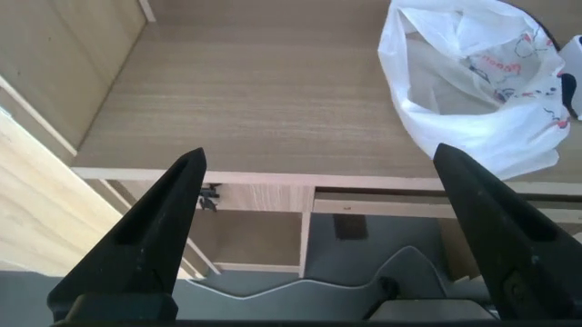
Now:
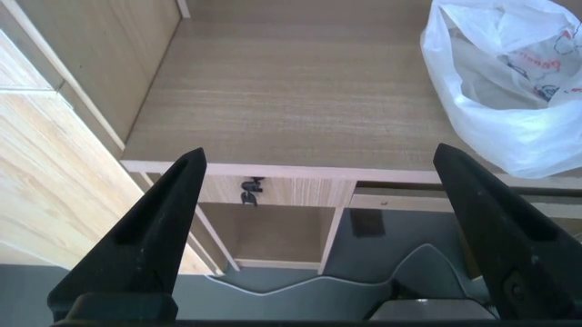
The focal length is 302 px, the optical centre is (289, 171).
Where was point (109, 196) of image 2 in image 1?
[69, 203]
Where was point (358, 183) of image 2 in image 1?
[316, 188]
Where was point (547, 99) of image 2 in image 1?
[504, 103]
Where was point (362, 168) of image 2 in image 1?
[316, 174]
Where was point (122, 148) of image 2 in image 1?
[74, 155]
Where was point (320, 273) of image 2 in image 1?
[301, 277]
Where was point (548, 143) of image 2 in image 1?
[494, 149]
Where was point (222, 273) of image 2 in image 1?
[202, 277]
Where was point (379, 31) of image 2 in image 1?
[345, 34]
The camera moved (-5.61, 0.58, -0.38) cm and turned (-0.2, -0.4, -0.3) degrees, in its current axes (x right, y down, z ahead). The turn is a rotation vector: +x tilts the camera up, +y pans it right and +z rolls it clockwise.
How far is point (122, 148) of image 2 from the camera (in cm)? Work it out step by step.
Match in image 1: (74, 155)
Lens distortion: small
With the camera's turn undone = (74, 155) rotated by (0.2, 0.4, 0.3) degrees = (77, 153)
Shift in x = 77 - 122 = -45 px
Pixels from centre = 77 - 289 = -212 px
Depth = (focal length * move right - pixels from centre * move ahead) / shift = (302 * (-5.61) - (-212) * (-0.38)) / (-45) = (-1694.22 - 80.56) / (-45) = -1774.78 / (-45) = 39.4 cm
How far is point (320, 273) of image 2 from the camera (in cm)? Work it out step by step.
Match in image 1: (301, 277)
Lens distortion: small
With the camera's turn undone = (301, 277) rotated by (0.2, 0.4, 0.3) degrees = (303, 276)
Shift in x = 303 - 320 = -17 px
Pixels from centre = 303 - 289 = 14 px
Depth = (focal length * move right - pixels from centre * move ahead) / shift = (302 * (-5.61) - 14 * (-0.38)) / (-17) = (-1694.22 - (-5.32)) / (-17) = -1688.9 / (-17) = 99.3 cm
